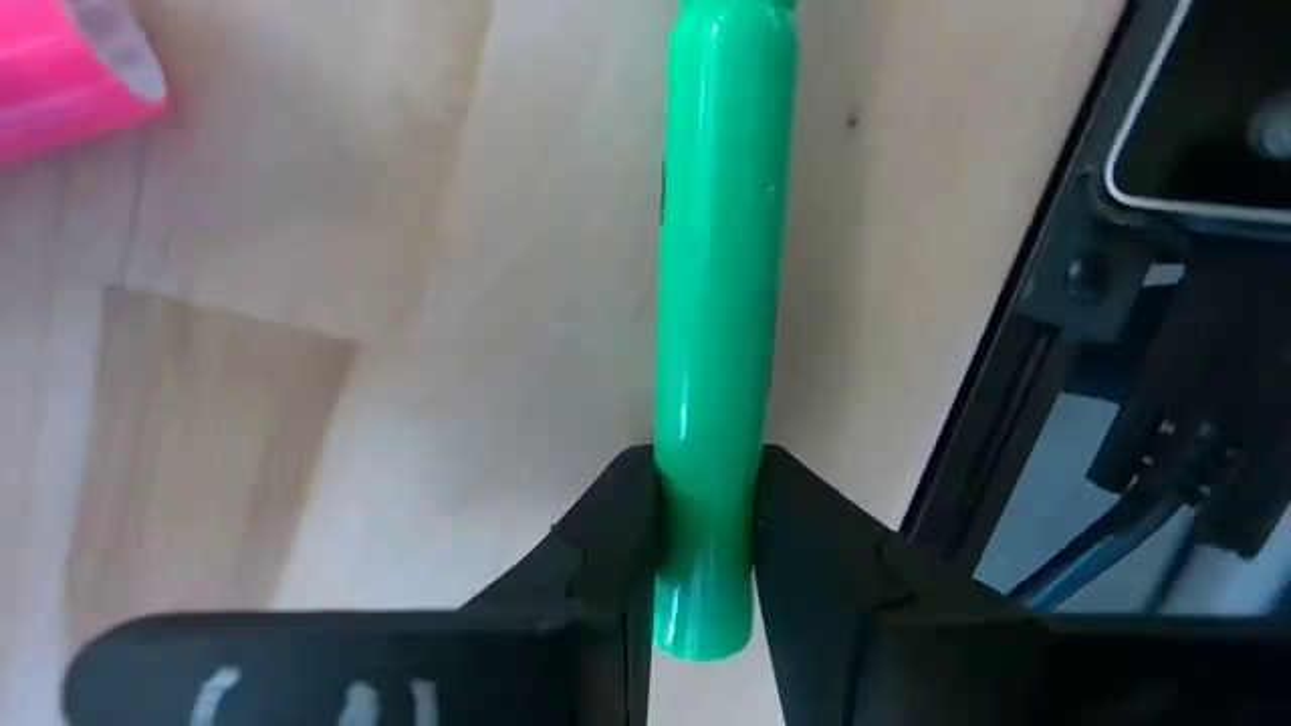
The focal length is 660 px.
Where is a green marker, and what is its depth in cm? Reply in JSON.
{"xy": [733, 61], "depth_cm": 6.8}
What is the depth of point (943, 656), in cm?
4.7
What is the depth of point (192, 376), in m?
0.074
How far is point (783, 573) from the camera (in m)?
0.078
